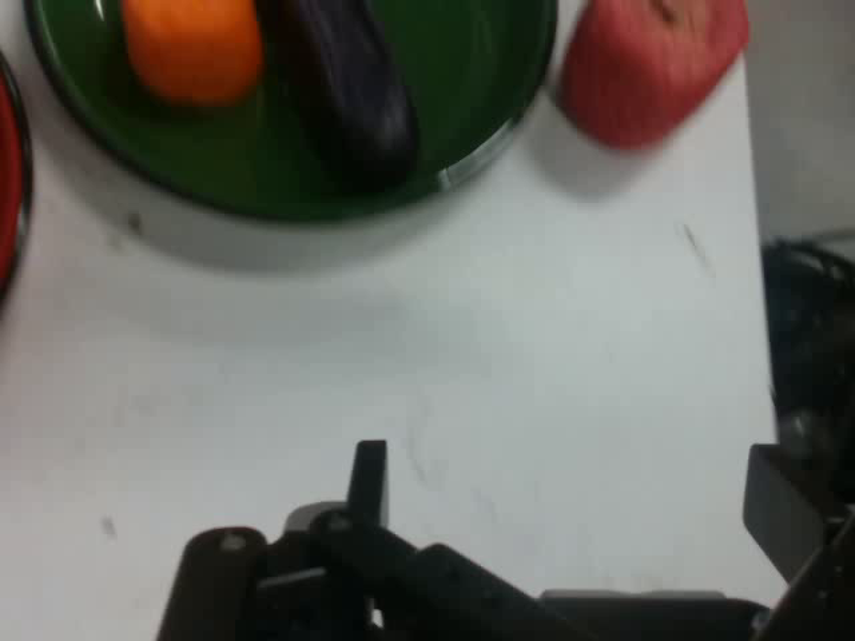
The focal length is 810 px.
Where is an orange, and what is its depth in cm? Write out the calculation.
Pixel: (194, 50)
Edges: (128, 52), (262, 52)
Size in pixels = 262 − 128 = 134 px
True size ≈ 5.1 cm
Depth = focal length × true size ÷ size in pixels = 810 × 5.1 ÷ 134 = 30.8 cm
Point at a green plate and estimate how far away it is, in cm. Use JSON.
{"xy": [473, 56], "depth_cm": 36.8}
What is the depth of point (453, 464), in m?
0.325
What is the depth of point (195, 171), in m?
0.330
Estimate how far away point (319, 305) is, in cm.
33.5
